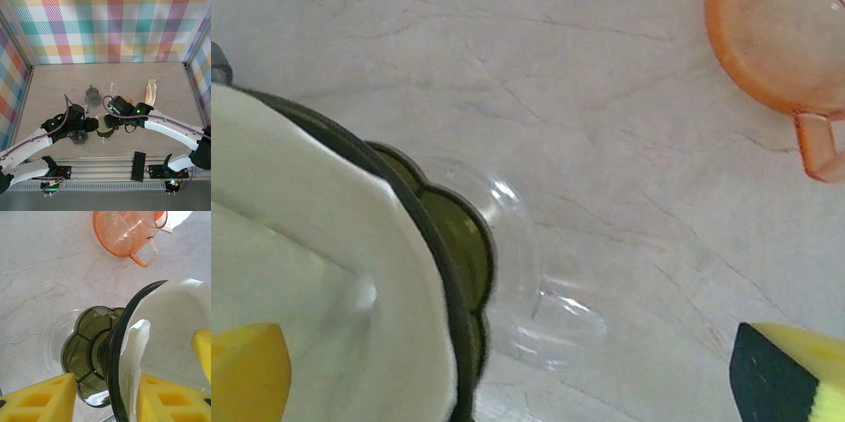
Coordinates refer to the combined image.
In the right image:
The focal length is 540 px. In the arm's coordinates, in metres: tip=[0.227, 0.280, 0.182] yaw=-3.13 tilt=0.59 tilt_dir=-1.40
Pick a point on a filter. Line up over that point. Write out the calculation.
Filter: pixel (233, 228)
Spot straight below the gripper: (546, 263)
Gap right in the picture ≈ -0.057 m
Gap up in the picture ≈ 0.022 m
Picture right, in the arm's axes = (cos(yaw), sin(yaw)) = (cos(-3.13), sin(-3.13)) = (-1.000, -0.012)
Picture up, in the arm's axes = (-sin(yaw), cos(yaw)) = (0.012, -1.000)
Move = gap right × picture right + gap up × picture up = -0.057 × (-1.000, -0.012) + 0.022 × (0.012, -1.000) = (0.057, -0.021) m
New position = tip + move = (0.227, 0.280) + (0.057, -0.021) = (0.284, 0.259) m
Length of the move = √(0.057² + (-0.021)²) = 0.061 m
Lined up already (within 0.02 m)? 0.061 ≥ 0.02, so no
